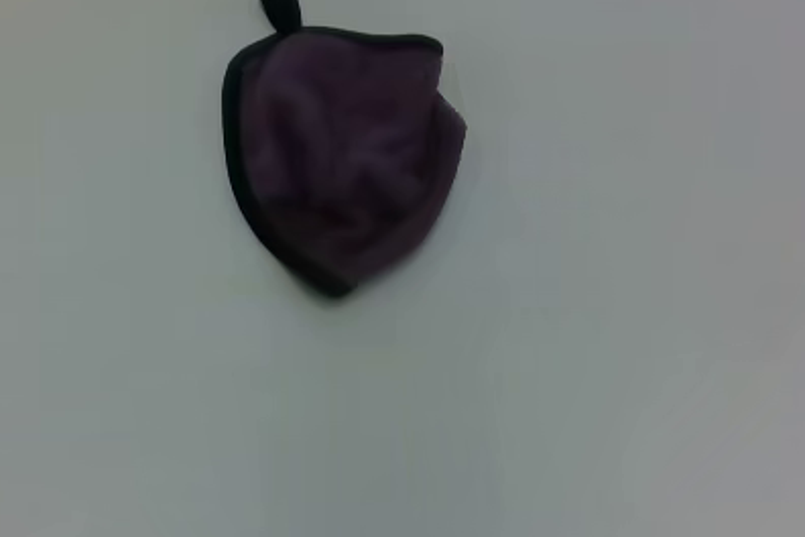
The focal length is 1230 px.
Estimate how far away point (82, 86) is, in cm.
62.5
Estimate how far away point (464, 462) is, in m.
0.526
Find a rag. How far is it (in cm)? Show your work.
Position in the image: (346, 157)
Edge pixels: (221, 105), (448, 195)
Apparent size = √((448 − 221)² + (195 − 105)²) = 244 px
Actual size ≈ 12.3 cm
Depth = focal length × actual size ÷ apparent size = 1230 × 12.3 ÷ 244 = 62.0 cm
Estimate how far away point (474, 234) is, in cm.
58.9
